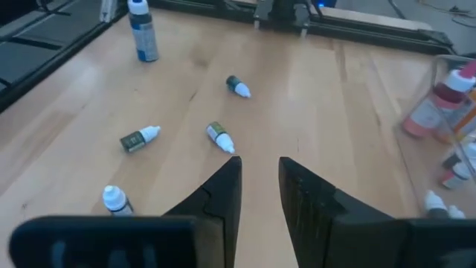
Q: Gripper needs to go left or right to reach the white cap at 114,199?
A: Left.
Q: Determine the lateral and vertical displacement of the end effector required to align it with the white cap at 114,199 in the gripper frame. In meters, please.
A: Left 0.117 m; down 0.072 m.
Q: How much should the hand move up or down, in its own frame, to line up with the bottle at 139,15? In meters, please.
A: Up 0.097 m.
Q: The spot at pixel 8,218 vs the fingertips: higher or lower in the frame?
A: Lower.
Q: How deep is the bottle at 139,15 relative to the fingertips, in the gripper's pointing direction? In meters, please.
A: 0.305 m.
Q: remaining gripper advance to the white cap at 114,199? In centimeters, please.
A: 8.0 cm.
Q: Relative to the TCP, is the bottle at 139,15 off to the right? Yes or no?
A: No.
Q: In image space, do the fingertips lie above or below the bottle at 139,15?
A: Below.
